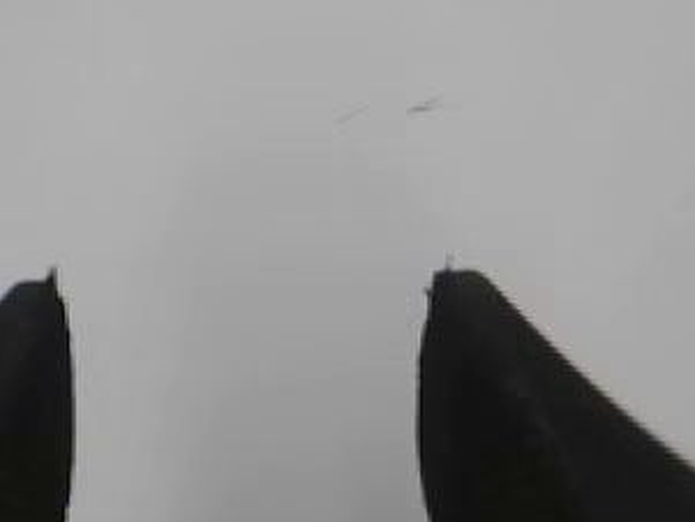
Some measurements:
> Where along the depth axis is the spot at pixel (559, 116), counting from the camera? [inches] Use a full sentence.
The spot at pixel (559, 116) has a depth from the camera of 16.3 in.
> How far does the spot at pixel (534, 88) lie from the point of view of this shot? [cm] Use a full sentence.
From the lens, the spot at pixel (534, 88) is about 41.7 cm away.
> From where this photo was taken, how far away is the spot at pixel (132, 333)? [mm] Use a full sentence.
Relative to the camera, the spot at pixel (132, 333) sits at a depth of 359 mm.
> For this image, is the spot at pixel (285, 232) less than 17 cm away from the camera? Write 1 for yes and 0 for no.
0
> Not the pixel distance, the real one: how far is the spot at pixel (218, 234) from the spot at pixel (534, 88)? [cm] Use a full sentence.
The direct distance between the spot at pixel (218, 234) and the spot at pixel (534, 88) works out to 13.0 cm.
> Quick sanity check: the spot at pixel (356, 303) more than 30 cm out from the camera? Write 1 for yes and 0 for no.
1
